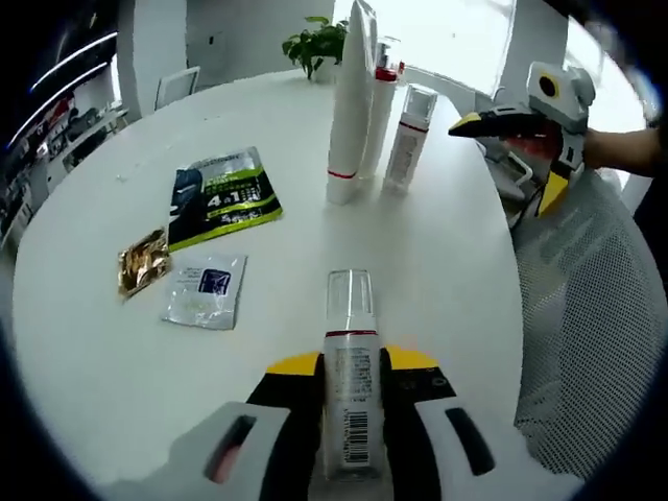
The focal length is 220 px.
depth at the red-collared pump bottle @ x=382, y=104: 7.1 in
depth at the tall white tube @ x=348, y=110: 5.7 in
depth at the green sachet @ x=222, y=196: 8.1 in
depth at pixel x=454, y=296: 6.6 in
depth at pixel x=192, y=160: 10.1 in
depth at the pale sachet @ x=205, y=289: 5.6 in
